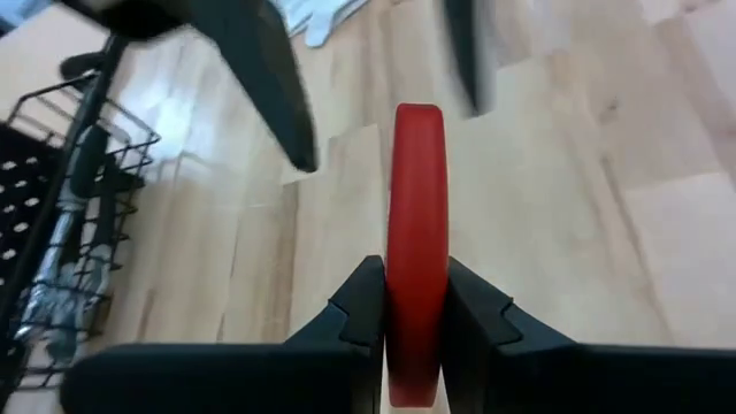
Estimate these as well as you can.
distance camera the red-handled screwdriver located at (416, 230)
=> The depth is 8.3 cm.
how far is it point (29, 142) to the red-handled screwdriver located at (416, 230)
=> Roughly 42.1 cm.
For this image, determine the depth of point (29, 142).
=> About 34.0 cm.
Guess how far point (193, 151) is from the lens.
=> About 36.7 cm.
